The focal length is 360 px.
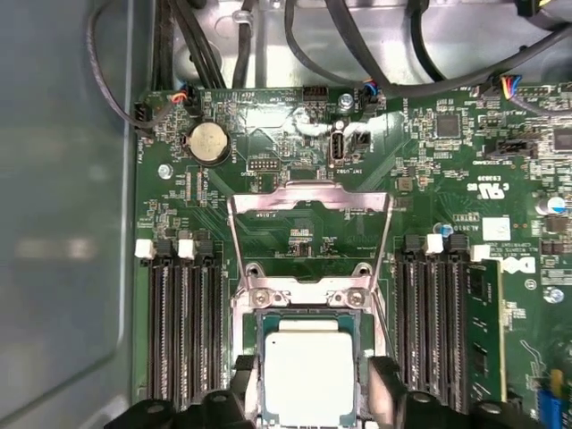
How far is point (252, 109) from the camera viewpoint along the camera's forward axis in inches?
7.29

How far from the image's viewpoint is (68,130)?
137mm

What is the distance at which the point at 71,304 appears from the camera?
13.8 centimetres

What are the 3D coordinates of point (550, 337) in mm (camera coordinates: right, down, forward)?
(130, 58, 171)

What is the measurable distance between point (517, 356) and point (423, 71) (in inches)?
6.13

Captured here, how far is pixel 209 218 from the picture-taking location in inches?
7.21

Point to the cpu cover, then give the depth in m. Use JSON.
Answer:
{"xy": [308, 201], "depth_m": 0.182}

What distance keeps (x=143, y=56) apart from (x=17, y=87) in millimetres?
97

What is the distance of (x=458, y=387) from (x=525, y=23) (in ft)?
0.650

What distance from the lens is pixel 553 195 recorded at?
175 mm

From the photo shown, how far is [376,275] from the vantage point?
0.577 ft

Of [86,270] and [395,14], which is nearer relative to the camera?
[86,270]

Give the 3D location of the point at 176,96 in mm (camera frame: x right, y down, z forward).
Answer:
(-51, -58, 166)

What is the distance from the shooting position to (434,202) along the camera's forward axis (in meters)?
0.178

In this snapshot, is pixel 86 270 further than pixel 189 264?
No

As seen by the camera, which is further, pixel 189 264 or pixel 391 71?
pixel 391 71

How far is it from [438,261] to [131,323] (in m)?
0.155

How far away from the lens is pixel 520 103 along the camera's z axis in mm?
162
